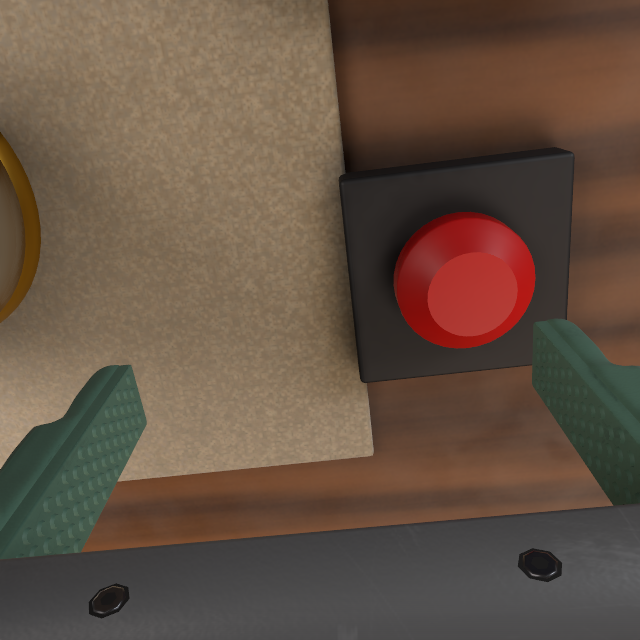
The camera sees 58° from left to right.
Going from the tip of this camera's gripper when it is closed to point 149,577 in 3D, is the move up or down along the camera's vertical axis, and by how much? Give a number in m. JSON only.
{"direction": "down", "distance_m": 0.016}

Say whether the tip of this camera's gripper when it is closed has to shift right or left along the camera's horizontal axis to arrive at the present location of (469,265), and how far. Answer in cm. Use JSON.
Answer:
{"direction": "right", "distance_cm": 4.9}

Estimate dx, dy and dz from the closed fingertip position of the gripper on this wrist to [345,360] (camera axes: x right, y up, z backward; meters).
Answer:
(0.008, -0.003, -0.091)

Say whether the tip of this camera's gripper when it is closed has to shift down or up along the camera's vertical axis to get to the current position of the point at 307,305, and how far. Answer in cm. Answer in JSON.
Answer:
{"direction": "up", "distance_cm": 2.1}

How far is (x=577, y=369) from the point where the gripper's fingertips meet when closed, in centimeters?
6.4

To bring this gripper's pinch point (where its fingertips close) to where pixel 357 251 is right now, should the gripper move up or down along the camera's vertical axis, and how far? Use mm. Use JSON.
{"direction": "up", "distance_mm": 42}

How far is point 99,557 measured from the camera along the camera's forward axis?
0.075 m

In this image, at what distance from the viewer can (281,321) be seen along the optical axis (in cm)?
24.7

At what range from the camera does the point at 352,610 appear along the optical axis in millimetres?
63

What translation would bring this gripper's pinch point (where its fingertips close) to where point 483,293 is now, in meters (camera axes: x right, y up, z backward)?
(0.055, 0.025, -0.044)

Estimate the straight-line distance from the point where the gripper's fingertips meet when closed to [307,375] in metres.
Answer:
0.095

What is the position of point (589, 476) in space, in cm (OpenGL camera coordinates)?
(13.3, -7.7, -28.5)

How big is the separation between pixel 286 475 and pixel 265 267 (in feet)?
0.357

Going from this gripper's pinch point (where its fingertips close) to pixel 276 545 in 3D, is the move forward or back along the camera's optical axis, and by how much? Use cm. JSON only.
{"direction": "back", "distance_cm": 9.0}

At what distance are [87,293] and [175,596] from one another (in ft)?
0.646

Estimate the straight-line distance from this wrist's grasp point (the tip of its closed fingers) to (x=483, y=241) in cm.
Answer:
8.0

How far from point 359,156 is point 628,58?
10.4 cm

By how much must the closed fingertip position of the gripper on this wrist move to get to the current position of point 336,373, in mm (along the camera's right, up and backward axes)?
(4, -9, -94)

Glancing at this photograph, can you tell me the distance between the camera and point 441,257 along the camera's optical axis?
0.670 ft

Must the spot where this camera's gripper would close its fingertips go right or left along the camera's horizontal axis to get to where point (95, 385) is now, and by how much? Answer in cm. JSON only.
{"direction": "left", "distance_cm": 6.2}
